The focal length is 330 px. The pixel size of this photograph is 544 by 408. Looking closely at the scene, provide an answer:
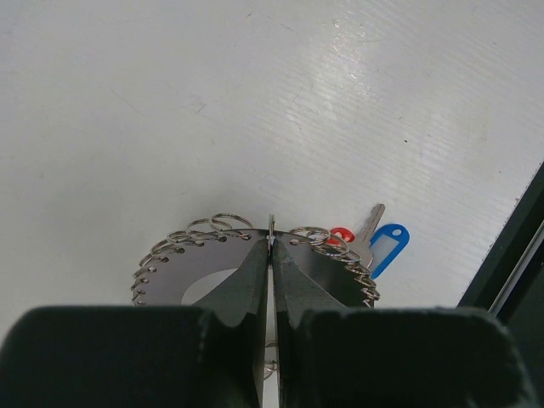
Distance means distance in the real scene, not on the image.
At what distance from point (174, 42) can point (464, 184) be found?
218mm

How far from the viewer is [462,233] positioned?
0.234 metres

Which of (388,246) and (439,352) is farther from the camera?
(388,246)

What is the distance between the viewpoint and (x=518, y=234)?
9.36 inches

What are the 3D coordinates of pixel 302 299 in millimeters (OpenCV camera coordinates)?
(7, 22, 83)

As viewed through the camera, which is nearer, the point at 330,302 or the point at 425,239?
the point at 330,302

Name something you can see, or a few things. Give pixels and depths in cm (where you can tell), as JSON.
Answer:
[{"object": "red tag", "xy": [340, 233], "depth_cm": 23.0}, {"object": "blue tag", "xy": [388, 246], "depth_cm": 23.2}, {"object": "keyring", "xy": [170, 265]}]

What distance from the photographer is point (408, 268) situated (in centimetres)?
23.6

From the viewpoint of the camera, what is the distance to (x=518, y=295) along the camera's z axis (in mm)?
241

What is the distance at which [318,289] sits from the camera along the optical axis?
0.091 meters

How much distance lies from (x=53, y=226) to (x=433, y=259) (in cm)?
26.7

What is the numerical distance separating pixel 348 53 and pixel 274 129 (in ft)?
0.227

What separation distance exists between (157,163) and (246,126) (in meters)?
0.065

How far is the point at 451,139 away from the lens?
0.226 meters

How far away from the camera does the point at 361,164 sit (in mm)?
227

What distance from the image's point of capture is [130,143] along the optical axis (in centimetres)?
22.2

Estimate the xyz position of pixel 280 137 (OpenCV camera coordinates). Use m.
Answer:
(0.004, -0.048, 0.223)
